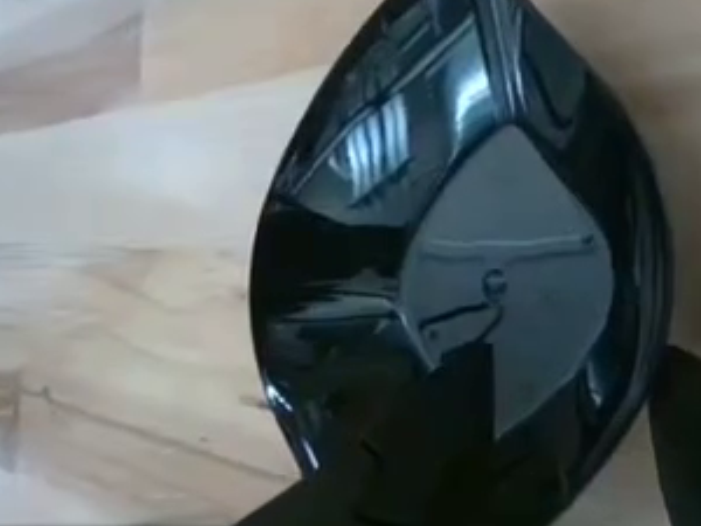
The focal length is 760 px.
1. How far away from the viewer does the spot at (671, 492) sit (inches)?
About 3.5 in.
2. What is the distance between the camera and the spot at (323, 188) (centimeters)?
Around 12.8 cm.
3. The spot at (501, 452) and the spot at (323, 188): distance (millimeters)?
~52 mm
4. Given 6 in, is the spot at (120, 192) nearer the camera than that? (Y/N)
N
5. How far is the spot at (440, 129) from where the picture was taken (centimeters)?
That's 11.4 cm.
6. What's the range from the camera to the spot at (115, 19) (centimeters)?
About 29.4 cm from the camera.
